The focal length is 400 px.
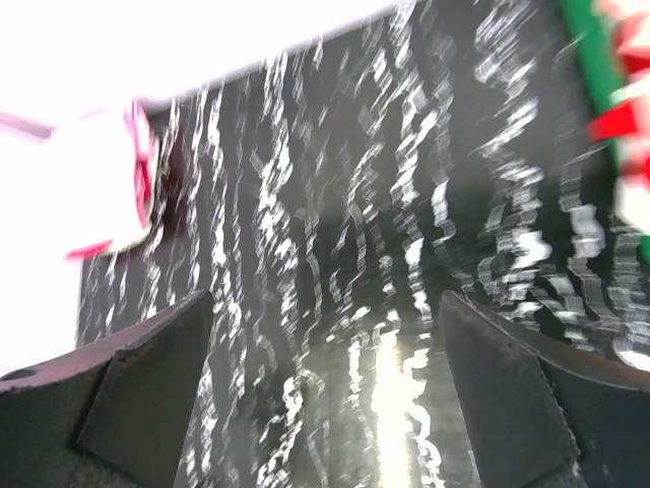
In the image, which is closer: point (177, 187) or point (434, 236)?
point (434, 236)

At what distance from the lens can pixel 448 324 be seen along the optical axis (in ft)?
0.460

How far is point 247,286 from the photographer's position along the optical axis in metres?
0.597

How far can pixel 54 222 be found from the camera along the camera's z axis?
0.831 metres

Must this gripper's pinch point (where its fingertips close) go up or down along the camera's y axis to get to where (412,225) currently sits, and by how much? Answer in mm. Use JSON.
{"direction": "up", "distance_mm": 47}

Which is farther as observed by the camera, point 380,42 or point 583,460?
point 380,42

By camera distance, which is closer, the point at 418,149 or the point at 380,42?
the point at 418,149

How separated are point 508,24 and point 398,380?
437mm

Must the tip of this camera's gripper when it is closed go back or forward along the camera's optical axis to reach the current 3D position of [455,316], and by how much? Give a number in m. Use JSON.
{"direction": "back", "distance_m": 0.018}

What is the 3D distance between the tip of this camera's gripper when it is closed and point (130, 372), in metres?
0.075

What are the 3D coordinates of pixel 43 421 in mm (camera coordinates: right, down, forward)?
(-45, 27, 62)

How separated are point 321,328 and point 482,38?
16.22 inches

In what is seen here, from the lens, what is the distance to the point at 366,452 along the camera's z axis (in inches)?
18.57

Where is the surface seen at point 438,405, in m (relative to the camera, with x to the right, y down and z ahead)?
(0.121, 0.174, 0.439)

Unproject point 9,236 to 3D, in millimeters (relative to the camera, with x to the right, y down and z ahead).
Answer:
(-619, -23, 761)

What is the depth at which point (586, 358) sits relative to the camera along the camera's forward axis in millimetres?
84

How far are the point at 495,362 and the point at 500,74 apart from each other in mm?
453

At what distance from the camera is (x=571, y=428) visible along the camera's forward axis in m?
0.069

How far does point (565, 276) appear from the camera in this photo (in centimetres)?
39.6

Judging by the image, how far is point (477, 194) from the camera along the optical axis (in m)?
0.451

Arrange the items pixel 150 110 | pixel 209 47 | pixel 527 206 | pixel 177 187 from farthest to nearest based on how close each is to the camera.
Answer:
pixel 150 110 > pixel 177 187 > pixel 209 47 > pixel 527 206

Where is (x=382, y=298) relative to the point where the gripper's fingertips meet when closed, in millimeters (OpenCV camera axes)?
(67, 42, 340)

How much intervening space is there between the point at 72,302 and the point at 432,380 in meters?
0.760

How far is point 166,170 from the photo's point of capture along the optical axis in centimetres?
73.4

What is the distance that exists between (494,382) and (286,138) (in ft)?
1.802

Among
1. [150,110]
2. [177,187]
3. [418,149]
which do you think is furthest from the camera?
[150,110]
